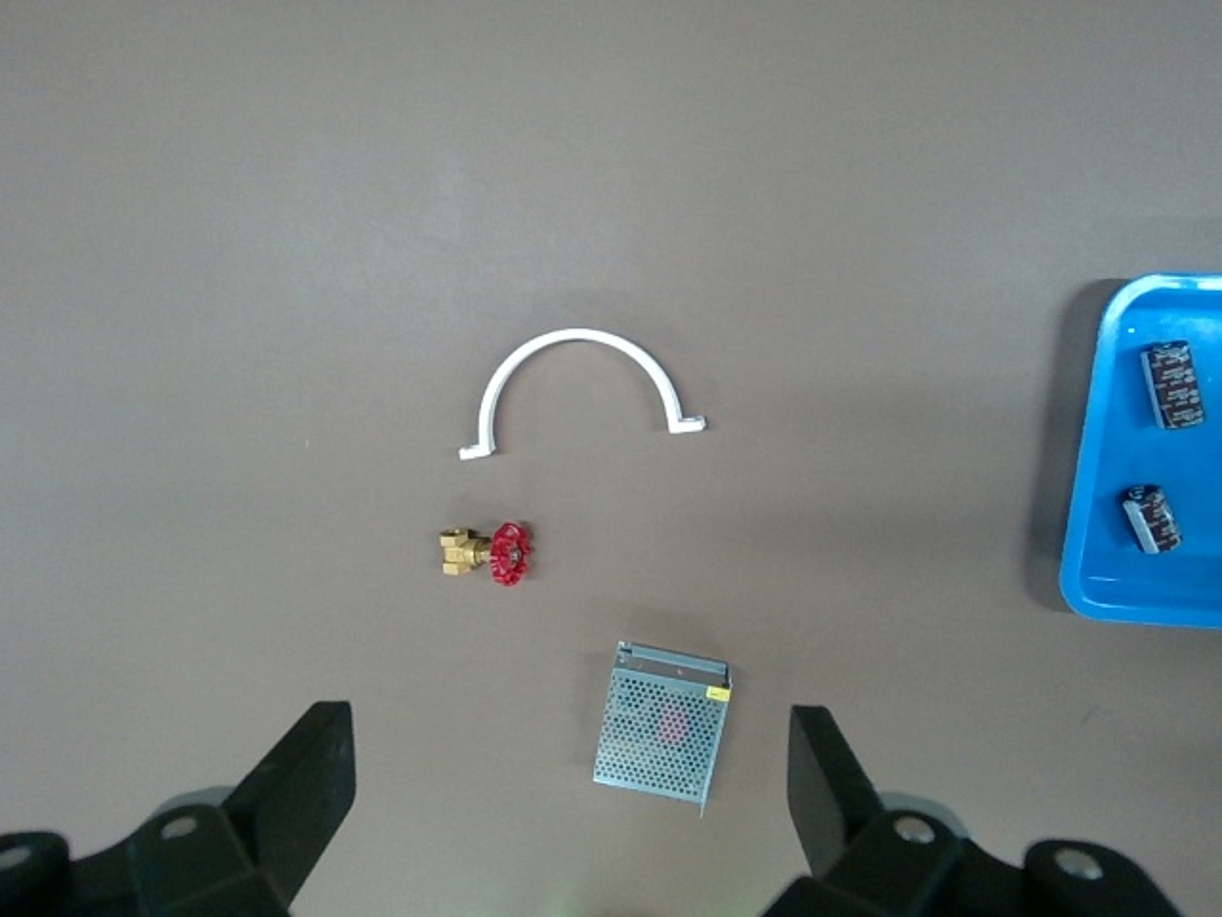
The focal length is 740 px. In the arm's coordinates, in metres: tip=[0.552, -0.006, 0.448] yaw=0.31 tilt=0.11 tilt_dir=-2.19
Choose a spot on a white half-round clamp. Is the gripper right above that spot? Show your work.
White half-round clamp: at (680, 425)
Spot straight below the gripper: (653, 457)
Gap right in the image ≈ 0.022 m
Gap up in the image ≈ 0.029 m
Image right, in the arm's axes = (cos(yaw), sin(yaw)) = (cos(0.31), sin(0.31)) = (0.952, 0.305)
Image up, in the arm's axes = (-sin(yaw), cos(yaw)) = (-0.305, 0.952)
Move = gap right × image right + gap up × image up = 0.022 × (0.952, 0.305) + 0.029 × (-0.305, 0.952) = (0.012, 0.034) m
Goal = tip + move = (0.552, -0.006) + (0.012, 0.034) = (0.564, 0.028) m
Distance to move = √(0.012² + 0.034²) = 0.036 m
Lined up (within 0.02 m)? 0.036 ≥ 0.02, so no
